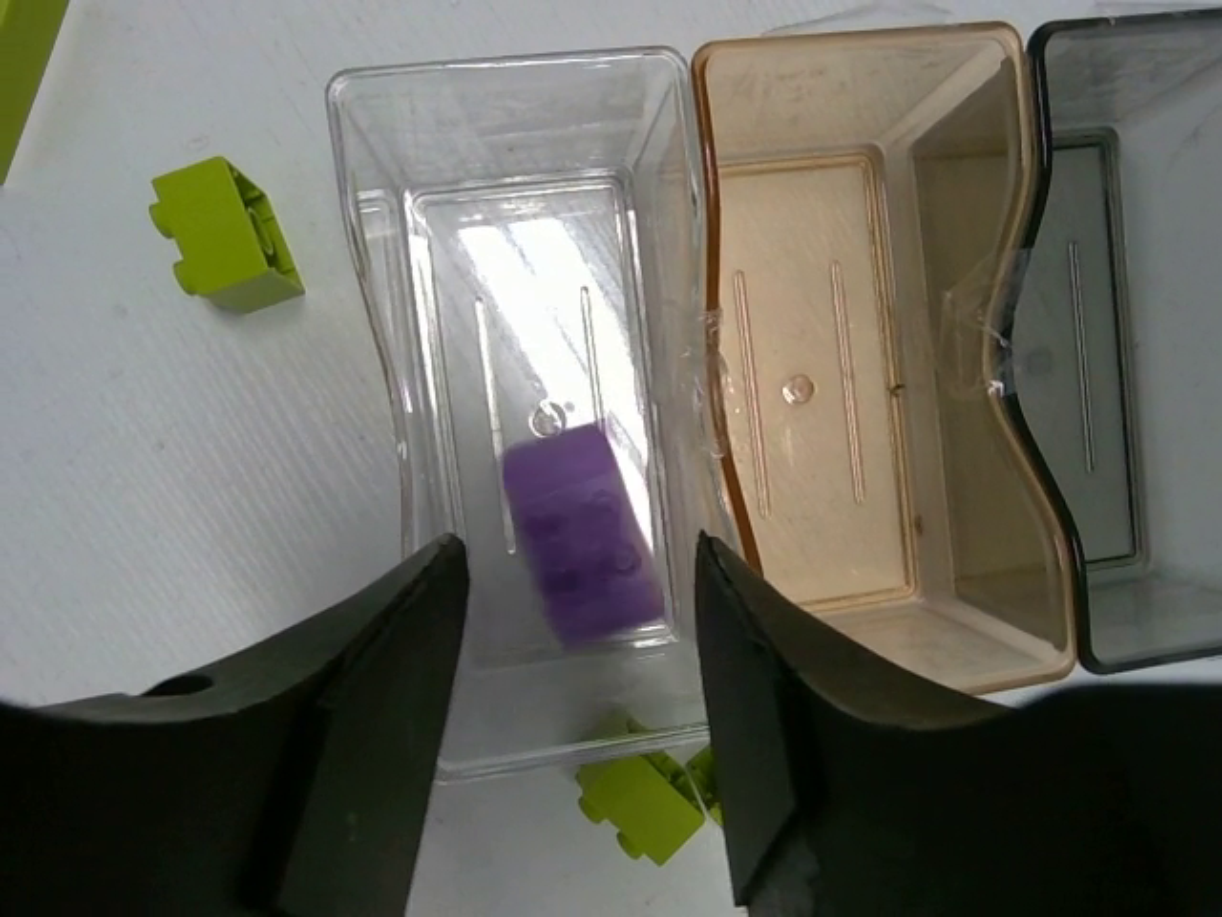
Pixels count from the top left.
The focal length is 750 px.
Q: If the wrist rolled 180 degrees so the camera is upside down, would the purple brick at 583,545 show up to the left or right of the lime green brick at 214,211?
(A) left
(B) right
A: A
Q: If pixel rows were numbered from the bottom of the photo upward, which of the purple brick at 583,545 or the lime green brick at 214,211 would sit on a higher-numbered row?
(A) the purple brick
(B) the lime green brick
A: B
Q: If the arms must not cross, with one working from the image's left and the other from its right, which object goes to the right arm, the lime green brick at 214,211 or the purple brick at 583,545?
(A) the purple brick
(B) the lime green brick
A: A
